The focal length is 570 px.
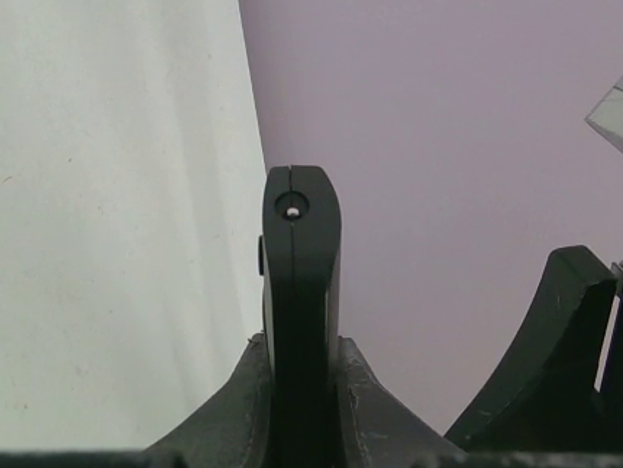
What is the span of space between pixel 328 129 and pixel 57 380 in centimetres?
52.6

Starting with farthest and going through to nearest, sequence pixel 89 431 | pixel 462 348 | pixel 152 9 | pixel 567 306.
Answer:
pixel 462 348, pixel 152 9, pixel 89 431, pixel 567 306

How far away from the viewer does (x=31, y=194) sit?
0.262 m

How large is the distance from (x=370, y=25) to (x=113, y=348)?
0.535m

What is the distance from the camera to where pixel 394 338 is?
0.747m

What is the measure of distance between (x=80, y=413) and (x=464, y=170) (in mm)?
553

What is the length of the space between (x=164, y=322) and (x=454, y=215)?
449 mm

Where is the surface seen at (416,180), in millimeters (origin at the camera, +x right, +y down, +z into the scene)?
(132, -67, 714)

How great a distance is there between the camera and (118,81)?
35.8 cm

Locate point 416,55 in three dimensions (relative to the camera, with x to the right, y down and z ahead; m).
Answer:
(0.127, -0.215, 0.694)

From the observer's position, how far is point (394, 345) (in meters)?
0.748

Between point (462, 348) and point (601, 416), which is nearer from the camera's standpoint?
point (601, 416)

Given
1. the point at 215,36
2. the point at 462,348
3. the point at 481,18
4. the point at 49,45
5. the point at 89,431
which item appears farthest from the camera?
the point at 462,348

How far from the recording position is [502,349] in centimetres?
72.4

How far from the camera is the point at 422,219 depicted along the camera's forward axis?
0.720m

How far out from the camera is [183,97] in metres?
0.456

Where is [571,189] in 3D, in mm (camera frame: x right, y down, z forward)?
(316, -54, 685)

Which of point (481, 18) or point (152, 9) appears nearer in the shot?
point (152, 9)

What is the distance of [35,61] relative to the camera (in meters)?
0.281

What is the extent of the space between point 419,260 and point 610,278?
22.56 inches

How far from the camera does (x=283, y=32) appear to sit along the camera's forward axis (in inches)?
28.18

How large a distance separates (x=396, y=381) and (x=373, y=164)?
29.1 cm

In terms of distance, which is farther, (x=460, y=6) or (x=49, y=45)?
(x=460, y=6)
